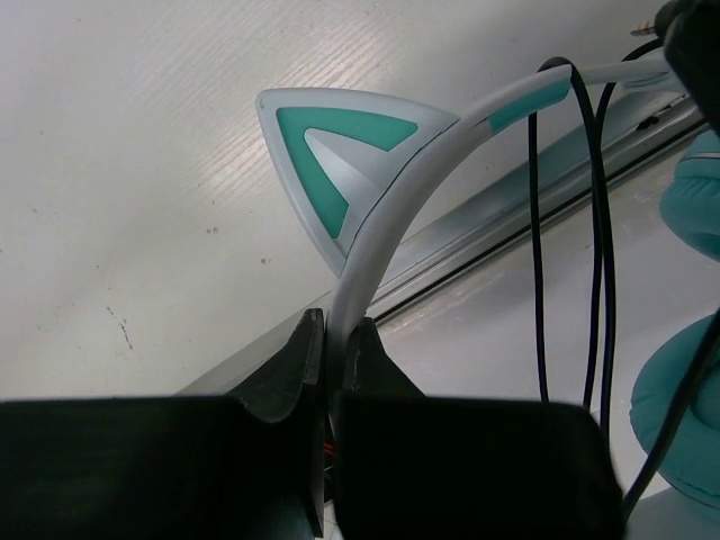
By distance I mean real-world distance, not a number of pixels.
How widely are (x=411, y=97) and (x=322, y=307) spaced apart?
0.155 m

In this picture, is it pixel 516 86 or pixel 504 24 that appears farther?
pixel 504 24

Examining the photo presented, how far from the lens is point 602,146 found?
0.835 ft

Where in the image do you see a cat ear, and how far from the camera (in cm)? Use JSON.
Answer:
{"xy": [338, 158], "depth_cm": 12.1}

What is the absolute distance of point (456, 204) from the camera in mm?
278

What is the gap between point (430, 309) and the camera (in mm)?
306

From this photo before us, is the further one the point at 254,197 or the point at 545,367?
the point at 545,367

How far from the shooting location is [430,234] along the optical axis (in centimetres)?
28.9

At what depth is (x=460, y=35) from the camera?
23.7 centimetres

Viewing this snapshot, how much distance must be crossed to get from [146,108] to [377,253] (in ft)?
0.748

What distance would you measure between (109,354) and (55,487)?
384 mm

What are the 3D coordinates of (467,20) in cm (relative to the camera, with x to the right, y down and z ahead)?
(5.7, -13.5, 23.4)

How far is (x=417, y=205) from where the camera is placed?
0.398 feet

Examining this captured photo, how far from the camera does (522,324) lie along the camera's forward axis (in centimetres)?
30.0

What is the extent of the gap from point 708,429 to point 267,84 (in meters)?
0.264

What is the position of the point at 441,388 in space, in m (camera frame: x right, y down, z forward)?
(0.061, 0.086, 0.332)

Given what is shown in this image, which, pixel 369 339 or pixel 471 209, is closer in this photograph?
pixel 369 339

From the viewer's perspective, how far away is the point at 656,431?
162mm
